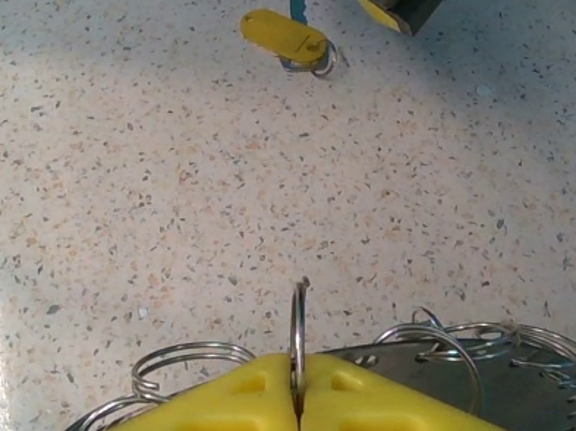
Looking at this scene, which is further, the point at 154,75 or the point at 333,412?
the point at 154,75

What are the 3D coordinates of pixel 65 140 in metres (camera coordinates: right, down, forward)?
(-0.104, -0.035, 0.266)

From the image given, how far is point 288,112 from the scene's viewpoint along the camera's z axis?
0.275m

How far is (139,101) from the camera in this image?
27.5 cm

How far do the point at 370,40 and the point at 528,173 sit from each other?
10.4 centimetres

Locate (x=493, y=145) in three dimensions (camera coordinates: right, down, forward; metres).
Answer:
(0.097, -0.033, 0.270)

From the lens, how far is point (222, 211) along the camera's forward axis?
253mm

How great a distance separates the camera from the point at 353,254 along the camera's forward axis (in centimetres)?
24.7

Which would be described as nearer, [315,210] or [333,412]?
[333,412]

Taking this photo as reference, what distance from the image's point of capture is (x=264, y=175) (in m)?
0.261

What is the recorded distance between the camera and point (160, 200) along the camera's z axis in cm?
25.5

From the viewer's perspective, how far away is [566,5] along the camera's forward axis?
30.8cm

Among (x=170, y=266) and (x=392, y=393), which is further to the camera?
(x=170, y=266)

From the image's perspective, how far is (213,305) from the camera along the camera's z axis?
236 mm

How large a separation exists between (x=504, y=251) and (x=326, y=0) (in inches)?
6.35

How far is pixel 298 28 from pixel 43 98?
0.131m

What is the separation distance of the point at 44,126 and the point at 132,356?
0.118m
